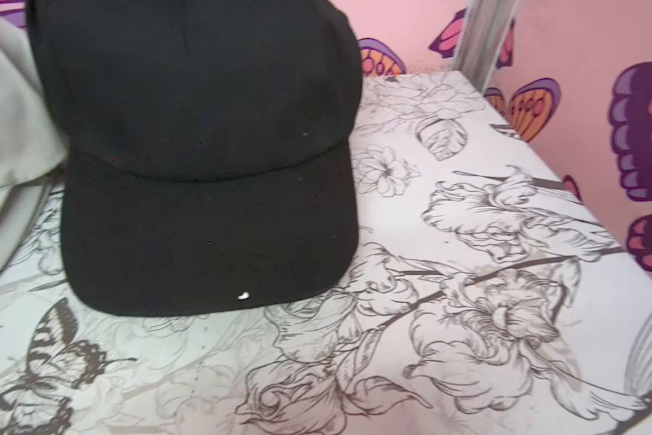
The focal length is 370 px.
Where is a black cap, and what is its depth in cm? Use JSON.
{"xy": [198, 57], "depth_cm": 17.5}
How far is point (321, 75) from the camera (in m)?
0.211
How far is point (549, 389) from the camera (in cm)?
18.6
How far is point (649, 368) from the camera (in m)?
0.194
